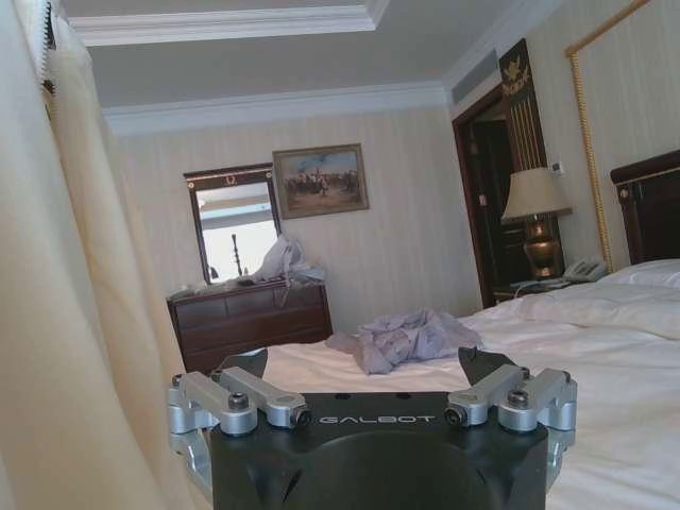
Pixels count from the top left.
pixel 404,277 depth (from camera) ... 3.90 meters.
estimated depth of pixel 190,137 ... 3.54 meters.
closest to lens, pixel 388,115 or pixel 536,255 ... Pixel 536,255.
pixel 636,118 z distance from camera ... 2.20 meters.
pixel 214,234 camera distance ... 3.51 meters.
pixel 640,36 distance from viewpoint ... 2.11 meters.
